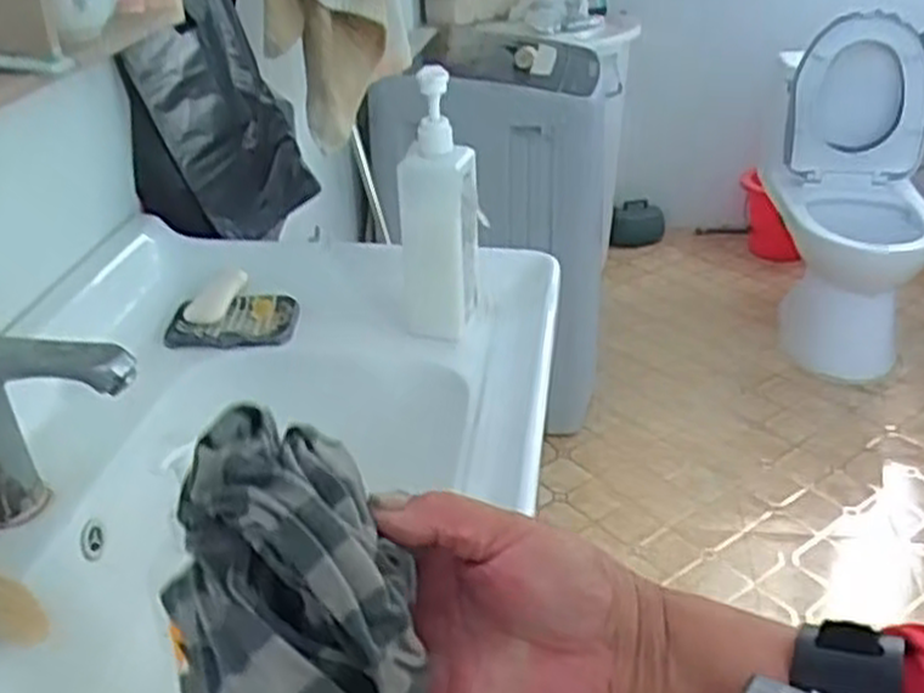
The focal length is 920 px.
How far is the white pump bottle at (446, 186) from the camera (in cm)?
80.5
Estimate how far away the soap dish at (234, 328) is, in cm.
88.4
